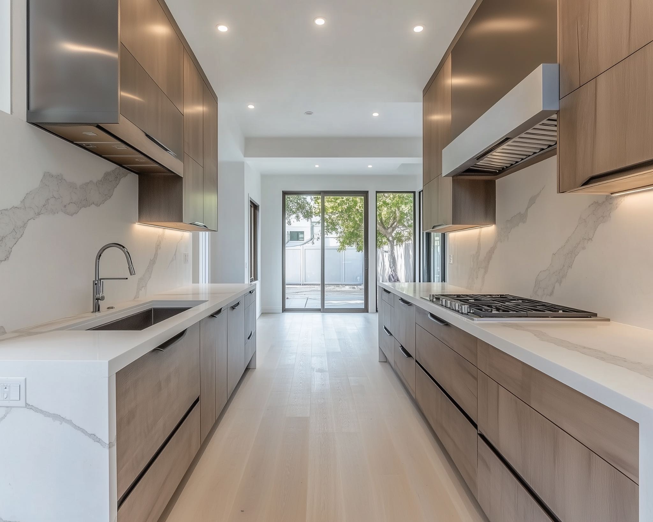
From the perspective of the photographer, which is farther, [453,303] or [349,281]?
[349,281]

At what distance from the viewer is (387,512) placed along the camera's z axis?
163 cm

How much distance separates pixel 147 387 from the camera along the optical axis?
1.32m

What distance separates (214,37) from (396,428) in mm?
2861

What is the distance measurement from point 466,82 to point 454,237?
1.56m

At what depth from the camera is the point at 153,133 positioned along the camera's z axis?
6.65 feet

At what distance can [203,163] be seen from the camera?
10.3 ft

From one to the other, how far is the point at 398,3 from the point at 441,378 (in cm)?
215

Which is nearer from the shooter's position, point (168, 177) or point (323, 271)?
point (168, 177)

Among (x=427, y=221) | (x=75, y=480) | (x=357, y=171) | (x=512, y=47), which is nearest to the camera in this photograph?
(x=75, y=480)

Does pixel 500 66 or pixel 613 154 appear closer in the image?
pixel 613 154

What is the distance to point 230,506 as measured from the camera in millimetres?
1668

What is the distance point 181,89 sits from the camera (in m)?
2.56

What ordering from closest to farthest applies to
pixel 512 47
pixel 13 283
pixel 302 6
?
pixel 13 283 < pixel 512 47 < pixel 302 6

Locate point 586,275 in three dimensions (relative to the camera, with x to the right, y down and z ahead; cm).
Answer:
(121, 7, 177)

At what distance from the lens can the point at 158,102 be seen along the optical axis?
6.90 ft

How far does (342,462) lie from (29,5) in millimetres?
2529

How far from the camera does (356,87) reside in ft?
10.8

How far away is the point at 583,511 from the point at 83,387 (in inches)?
52.7

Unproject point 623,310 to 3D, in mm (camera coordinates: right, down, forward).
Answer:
(1203, 201, 1544)

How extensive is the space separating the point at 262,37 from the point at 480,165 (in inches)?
65.9

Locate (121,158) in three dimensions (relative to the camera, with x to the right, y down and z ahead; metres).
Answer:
(-1.12, -0.56, 2.08)

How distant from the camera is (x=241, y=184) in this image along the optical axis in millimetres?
5445
